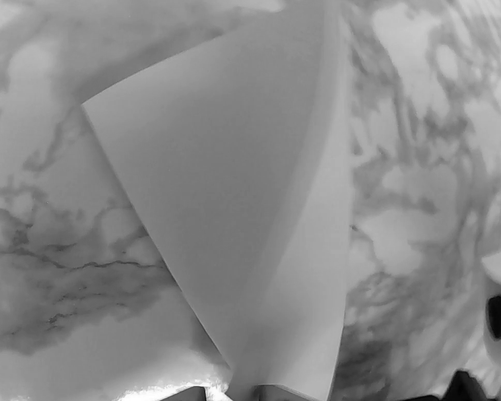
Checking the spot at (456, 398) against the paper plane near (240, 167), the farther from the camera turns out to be the spot at (456, 398).
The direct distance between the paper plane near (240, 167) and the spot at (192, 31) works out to 5 centimeters.
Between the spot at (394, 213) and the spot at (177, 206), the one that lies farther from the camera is the spot at (394, 213).
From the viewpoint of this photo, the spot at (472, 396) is 12 centimeters away.
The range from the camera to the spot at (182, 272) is 10 centimeters.
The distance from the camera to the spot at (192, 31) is 10 centimeters.
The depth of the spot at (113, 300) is 9 centimeters.
